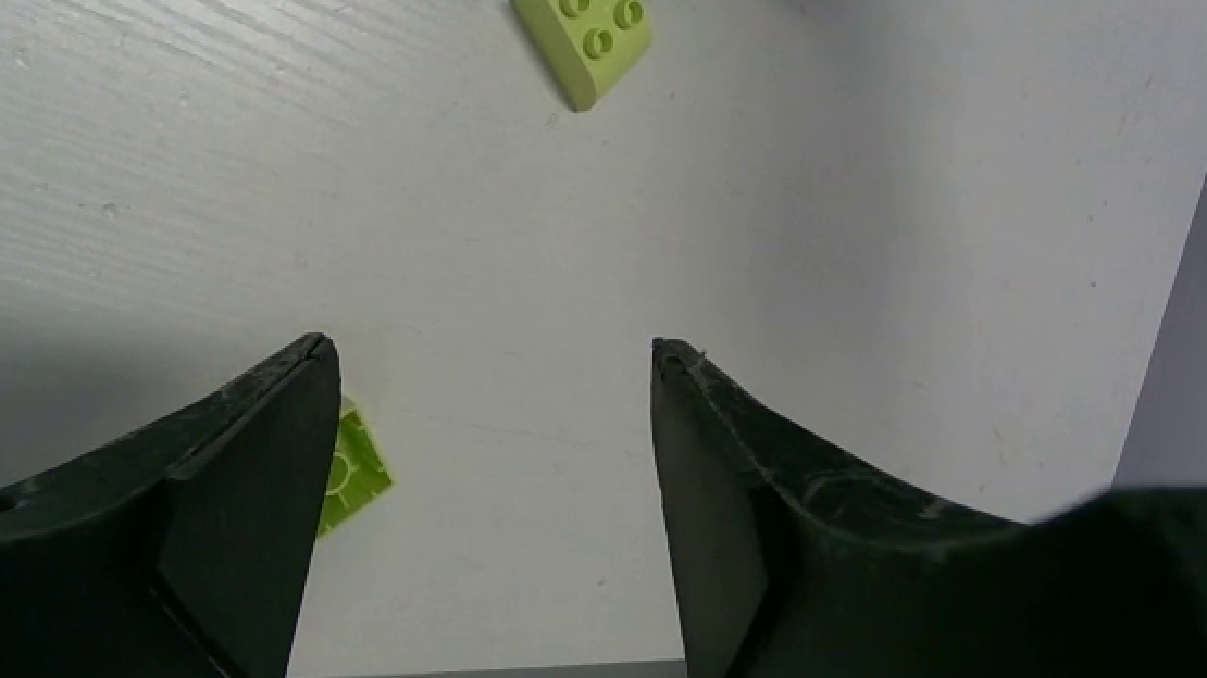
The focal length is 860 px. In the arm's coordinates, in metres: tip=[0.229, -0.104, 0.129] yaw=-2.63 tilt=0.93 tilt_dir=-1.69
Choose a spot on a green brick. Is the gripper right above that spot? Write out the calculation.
Green brick: pixel (579, 7)
Where the gripper would land: (249, 259)
Offset right in the image ≈ 0.101 m
Offset up in the image ≈ 0.073 m
Image right, in the arm's axes = (cos(yaw), sin(yaw)) = (cos(-2.63), sin(-2.63)) = (-0.872, -0.490)
Image up, in the arm's axes = (-sin(yaw), cos(yaw)) = (0.490, -0.872)
Move = offset right × image right + offset up × image up = 0.101 × (-0.872, -0.490) + 0.073 × (0.490, -0.872) = (-0.052, -0.113) m
Target = tip + move = (0.229, -0.104) + (-0.052, -0.113) = (0.177, -0.217) m
Length of the move = √((-0.052)² + (-0.113)²) = 0.124 m
Lined up (within 0.02 m)? 0.124 ≥ 0.02, so no
